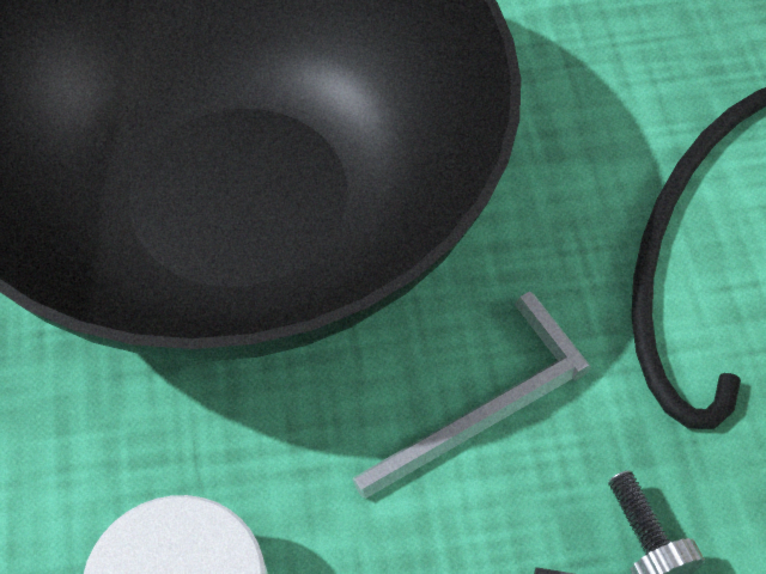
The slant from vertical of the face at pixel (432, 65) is 35 deg.
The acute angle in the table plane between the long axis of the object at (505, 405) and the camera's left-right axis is 31 deg.
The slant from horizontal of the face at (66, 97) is 46 deg.
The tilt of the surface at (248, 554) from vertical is 90 deg.
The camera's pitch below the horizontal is 59 deg.
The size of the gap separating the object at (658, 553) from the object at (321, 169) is 0.076 meters.
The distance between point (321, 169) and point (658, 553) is 0.166 meters.
